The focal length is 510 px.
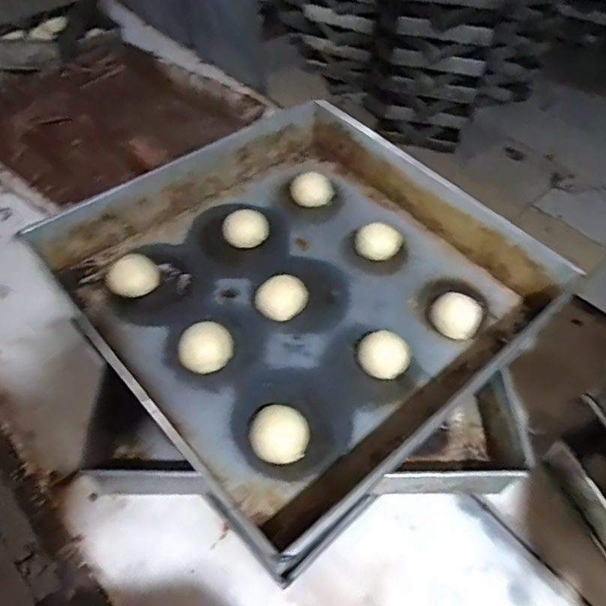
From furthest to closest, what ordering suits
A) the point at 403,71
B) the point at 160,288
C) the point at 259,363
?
the point at 403,71 → the point at 160,288 → the point at 259,363

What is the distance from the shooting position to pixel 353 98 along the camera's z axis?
2444mm

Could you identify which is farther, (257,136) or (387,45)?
(387,45)

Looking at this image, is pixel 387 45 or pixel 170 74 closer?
pixel 170 74

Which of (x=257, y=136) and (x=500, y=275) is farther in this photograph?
(x=257, y=136)

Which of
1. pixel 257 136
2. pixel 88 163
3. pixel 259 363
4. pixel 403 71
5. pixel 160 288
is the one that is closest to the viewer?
pixel 259 363

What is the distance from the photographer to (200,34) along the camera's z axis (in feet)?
4.915

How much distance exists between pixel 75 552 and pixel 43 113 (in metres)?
0.719

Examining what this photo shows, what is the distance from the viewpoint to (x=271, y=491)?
0.434 meters

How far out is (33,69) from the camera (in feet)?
3.205

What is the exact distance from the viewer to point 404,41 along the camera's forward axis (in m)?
2.198

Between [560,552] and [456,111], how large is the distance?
2103 millimetres

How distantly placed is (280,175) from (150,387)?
1.113ft

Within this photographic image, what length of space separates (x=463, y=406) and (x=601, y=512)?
0.168 meters

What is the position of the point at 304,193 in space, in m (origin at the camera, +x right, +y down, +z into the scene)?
(0.001, -0.137, 0.642)

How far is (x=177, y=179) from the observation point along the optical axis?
602 mm

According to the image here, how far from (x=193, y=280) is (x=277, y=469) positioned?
234mm

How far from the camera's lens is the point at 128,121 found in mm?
949

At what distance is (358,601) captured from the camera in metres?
0.512

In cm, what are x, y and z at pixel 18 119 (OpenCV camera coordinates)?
(-48.4, -31.2, 87.1)

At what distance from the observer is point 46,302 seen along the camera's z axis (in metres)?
0.714

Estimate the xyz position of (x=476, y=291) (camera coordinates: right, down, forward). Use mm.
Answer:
(202, -14, 597)

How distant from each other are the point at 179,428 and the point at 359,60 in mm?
2382
